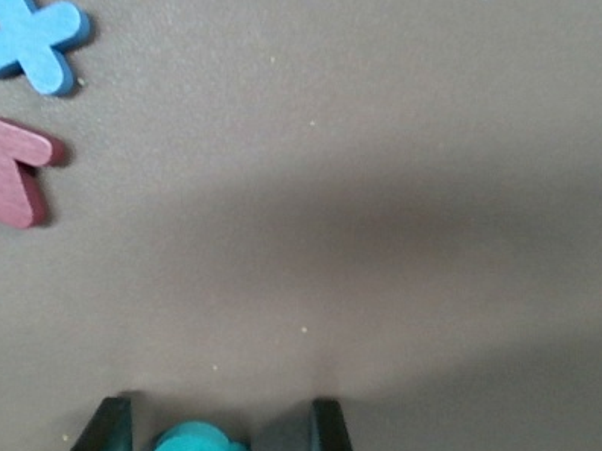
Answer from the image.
Depth-wise, of the surface at (x=338, y=398) and the surface at (x=49, y=61), the nearer is the surface at (x=49, y=61).
The range from the camera to the surface at (x=312, y=123) is 5.8 in.
The range from the camera to the surface at (x=61, y=283) is 6.0 in.
Measured from the camera, the surface at (x=417, y=97) is 5.7 in away.
The surface at (x=503, y=421) appears at a camera distance of 6.2 in.
The depth of the surface at (x=167, y=231) is 5.9 in.
